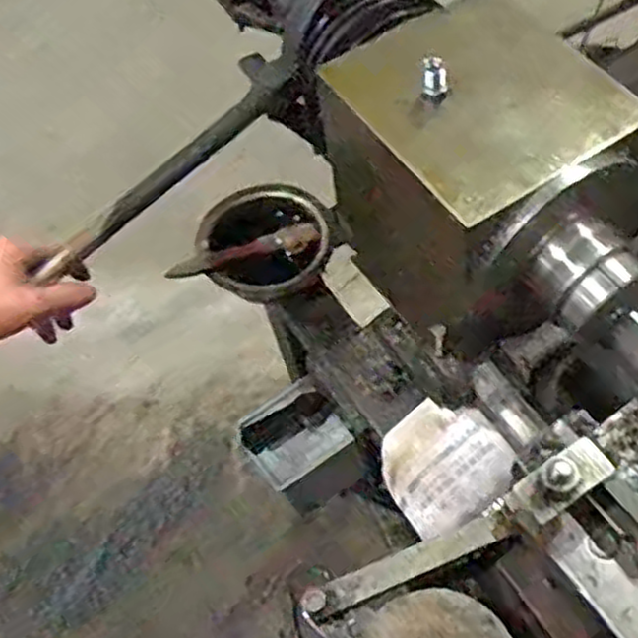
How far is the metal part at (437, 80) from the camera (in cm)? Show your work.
Edges: (435, 55), (435, 105)
Real span across the line of sight ~ 3.1 cm
Apparent span = 105 - 55 = 50 px
Focal length ~ 770 px
Depth = focal length * real span / apparent span = 770 * 3.1 / 50 = 47.7 cm
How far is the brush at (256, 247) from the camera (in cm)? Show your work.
Edges: (164, 275), (320, 233)
Real span across the line of sight ~ 15.8 cm
Apparent span = sqrt((320 - 164)**2 + (275 - 233)**2) = 162 px
Depth = focal length * real span / apparent span = 770 * 15.8 / 162 = 75.1 cm
